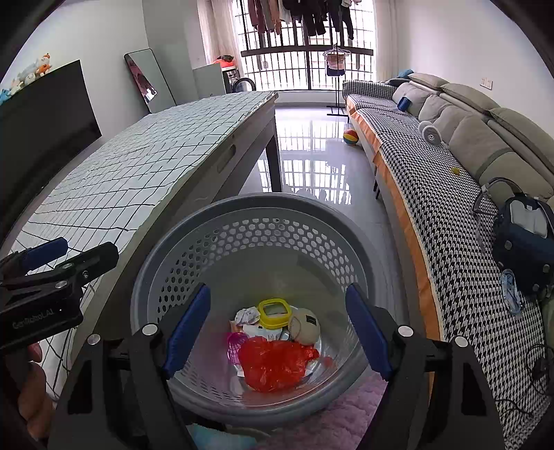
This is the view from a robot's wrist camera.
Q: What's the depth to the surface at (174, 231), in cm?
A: About 24.9 cm.
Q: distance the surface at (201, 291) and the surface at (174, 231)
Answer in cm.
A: About 17.5 cm.
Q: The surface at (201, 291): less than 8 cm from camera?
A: No.
